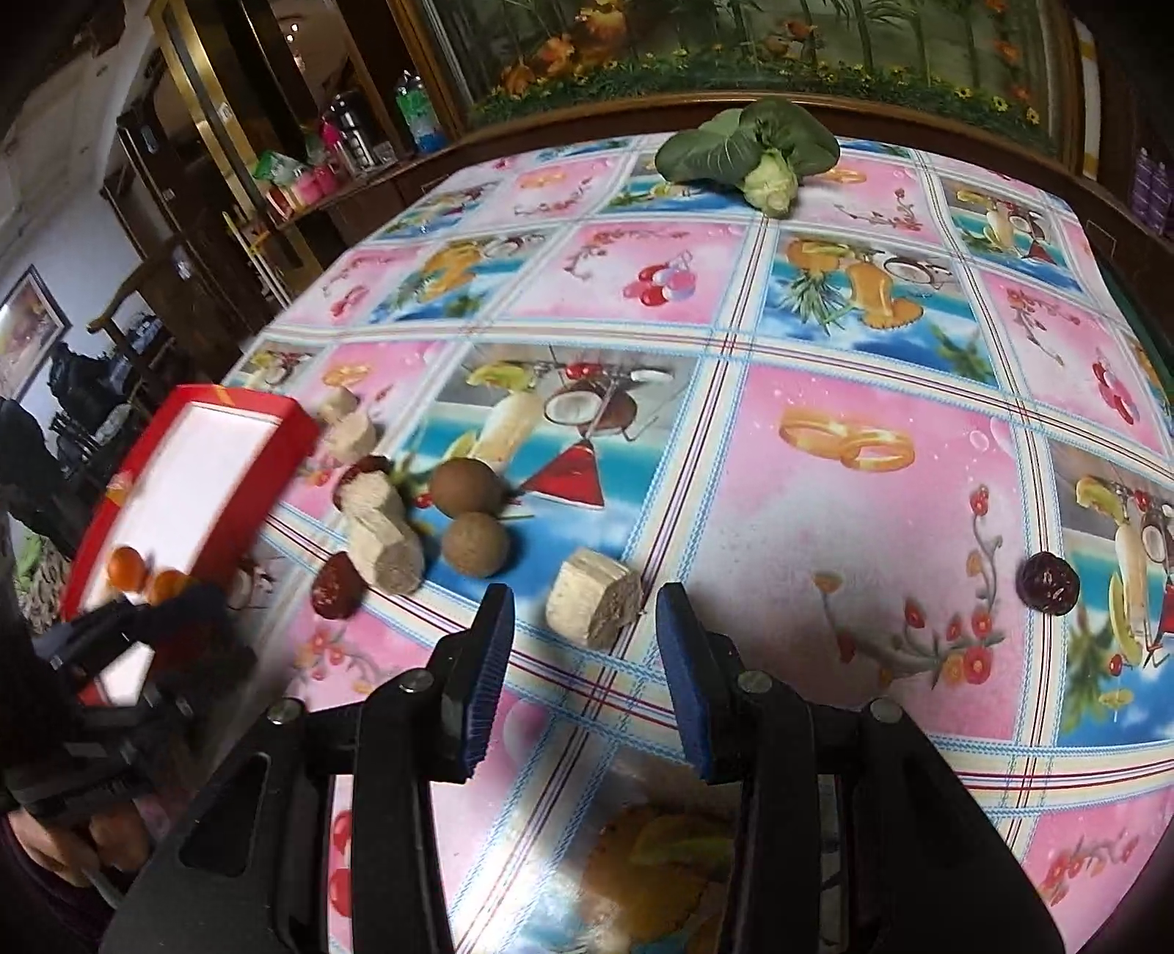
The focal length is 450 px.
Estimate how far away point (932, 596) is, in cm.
10.4
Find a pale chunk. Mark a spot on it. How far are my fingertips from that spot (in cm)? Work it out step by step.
Where the fingertips would meet: at (585, 609), depth ≈ 12.9 cm
Pale chunk: at (595, 599), depth ≈ 11.2 cm
Forward = object depth - fingertip depth = 11.2 - 12.9 = -1.7 cm
Right of the fingertips ≈ 0.2 cm
Down from the fingertips ≈ -0.8 cm
Distance = √(forward² + right² + down²) = √((-1.7)² + 0.2² + (-0.8)²) = 1.9 cm
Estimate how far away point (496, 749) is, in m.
0.115
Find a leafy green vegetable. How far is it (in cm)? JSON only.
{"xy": [756, 151], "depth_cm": 22.9}
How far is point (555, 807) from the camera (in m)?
0.102
